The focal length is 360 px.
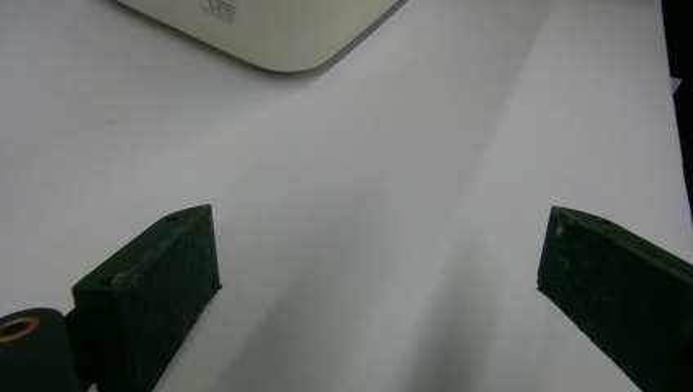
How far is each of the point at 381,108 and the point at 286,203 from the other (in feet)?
0.252

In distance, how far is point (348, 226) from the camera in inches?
5.64

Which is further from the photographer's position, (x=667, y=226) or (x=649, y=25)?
(x=649, y=25)

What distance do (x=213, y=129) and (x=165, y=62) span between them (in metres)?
0.058

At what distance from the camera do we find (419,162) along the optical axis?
0.168 metres

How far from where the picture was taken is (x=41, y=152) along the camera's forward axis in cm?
14.6

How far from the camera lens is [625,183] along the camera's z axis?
17.5 centimetres

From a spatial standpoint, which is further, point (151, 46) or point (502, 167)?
point (151, 46)

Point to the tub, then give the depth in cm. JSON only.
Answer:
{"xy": [270, 36], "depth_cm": 16.8}

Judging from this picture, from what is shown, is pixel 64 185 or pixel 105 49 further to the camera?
pixel 105 49

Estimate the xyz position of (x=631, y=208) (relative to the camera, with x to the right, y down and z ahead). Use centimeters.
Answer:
(13.4, 0.6, 16.6)

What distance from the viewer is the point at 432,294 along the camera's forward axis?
0.428ft

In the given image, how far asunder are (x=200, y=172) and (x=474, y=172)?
0.124 m

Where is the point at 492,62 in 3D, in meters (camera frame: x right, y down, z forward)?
(0.093, -0.085, 0.224)

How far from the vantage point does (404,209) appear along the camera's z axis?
0.151 metres

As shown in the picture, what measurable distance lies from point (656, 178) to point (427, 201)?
126mm

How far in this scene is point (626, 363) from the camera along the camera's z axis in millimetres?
69

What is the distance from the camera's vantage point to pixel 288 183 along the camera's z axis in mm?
152
